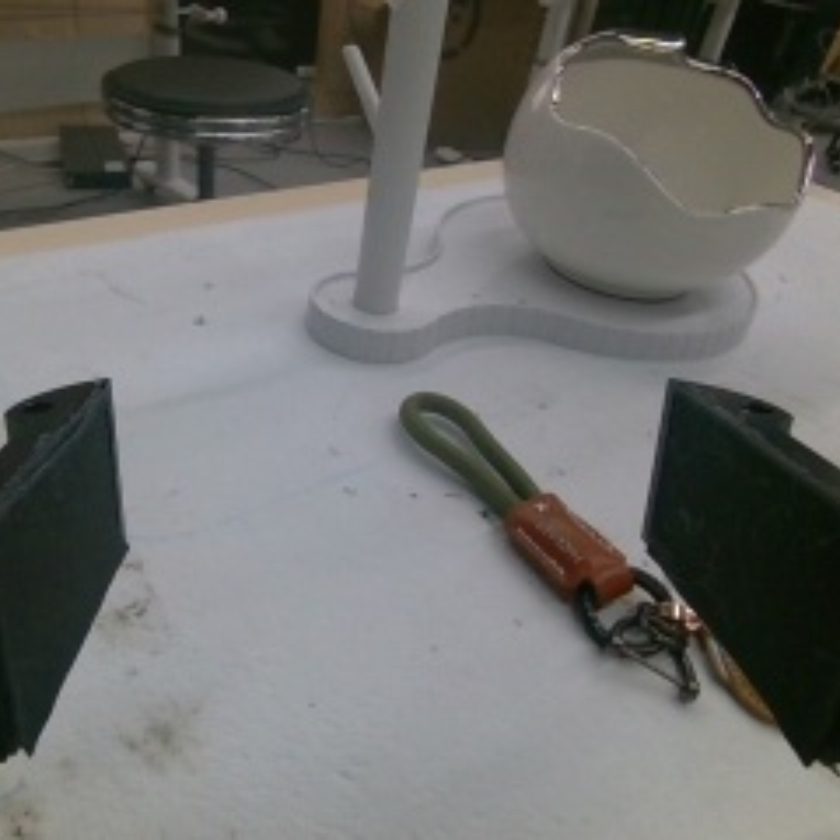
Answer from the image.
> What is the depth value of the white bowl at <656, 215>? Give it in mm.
316 mm
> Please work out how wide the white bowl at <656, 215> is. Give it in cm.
12.6 cm
